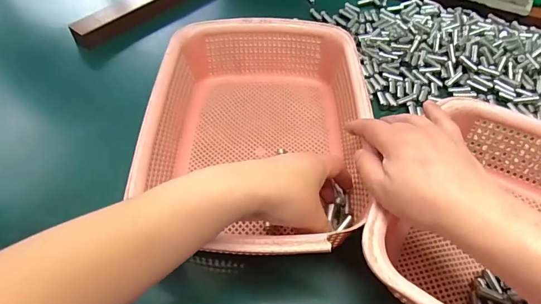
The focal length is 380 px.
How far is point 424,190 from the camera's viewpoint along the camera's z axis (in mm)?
263

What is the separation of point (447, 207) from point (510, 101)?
29.6 centimetres

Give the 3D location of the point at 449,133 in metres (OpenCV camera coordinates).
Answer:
(0.141, -0.015, 0.301)

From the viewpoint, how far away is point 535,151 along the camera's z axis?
357mm

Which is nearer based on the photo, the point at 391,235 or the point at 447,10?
the point at 391,235

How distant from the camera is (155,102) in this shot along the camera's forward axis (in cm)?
36.8

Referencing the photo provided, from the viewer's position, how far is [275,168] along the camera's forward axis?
260 millimetres

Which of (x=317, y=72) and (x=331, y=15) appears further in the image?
(x=331, y=15)

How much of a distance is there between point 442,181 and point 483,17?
1.414ft

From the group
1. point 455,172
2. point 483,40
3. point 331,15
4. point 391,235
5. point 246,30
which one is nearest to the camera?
point 455,172

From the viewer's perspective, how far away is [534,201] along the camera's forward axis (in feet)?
1.22

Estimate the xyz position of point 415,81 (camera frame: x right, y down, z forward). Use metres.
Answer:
(0.188, -0.092, 0.494)

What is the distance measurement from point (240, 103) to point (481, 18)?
389 mm

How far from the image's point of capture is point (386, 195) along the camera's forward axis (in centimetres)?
28.1

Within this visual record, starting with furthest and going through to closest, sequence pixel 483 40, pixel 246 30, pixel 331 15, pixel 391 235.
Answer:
pixel 331 15 → pixel 483 40 → pixel 246 30 → pixel 391 235

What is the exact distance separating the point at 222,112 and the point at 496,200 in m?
0.31

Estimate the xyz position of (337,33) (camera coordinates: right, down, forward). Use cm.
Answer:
(7.7, -13.6, 43.7)

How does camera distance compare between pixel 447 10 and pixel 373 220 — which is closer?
pixel 373 220

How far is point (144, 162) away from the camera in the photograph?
32.9 centimetres

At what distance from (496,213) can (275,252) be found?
0.15 m

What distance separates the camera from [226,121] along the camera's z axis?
46.3cm

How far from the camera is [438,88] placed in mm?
483

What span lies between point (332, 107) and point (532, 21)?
355 millimetres
